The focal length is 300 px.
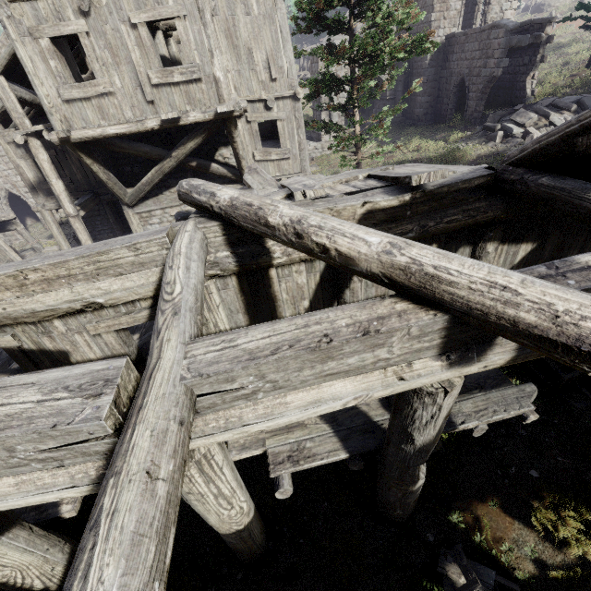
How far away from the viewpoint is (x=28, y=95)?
10.0m

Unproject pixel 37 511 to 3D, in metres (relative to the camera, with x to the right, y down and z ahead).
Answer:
(-3.67, 3.07, 4.20)

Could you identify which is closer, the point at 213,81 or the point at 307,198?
the point at 307,198

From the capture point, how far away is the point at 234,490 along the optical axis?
3.16 m

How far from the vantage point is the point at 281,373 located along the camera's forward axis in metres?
2.10

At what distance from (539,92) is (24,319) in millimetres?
28174

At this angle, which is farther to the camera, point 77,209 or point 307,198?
point 77,209

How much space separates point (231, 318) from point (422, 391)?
3.28m

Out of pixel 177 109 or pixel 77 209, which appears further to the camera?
pixel 77 209

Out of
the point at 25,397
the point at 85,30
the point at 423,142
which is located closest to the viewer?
the point at 25,397

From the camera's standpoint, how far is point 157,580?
1.23 metres

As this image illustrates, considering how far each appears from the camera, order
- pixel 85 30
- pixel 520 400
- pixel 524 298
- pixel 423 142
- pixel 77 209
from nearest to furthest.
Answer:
pixel 524 298 → pixel 520 400 → pixel 85 30 → pixel 77 209 → pixel 423 142

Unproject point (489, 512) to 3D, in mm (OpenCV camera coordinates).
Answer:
(3076, 3441, 4676)

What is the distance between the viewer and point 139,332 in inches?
284

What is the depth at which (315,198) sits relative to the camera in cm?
473

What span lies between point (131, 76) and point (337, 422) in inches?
382

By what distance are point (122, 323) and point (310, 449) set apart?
3407 millimetres

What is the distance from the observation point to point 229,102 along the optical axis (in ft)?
26.4

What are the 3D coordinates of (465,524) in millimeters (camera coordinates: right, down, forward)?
(2667, 3577, 4625)

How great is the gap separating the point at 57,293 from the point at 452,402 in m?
5.02

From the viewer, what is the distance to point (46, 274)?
3.87m

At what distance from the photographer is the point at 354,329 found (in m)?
2.14

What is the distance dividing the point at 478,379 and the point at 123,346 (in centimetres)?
598
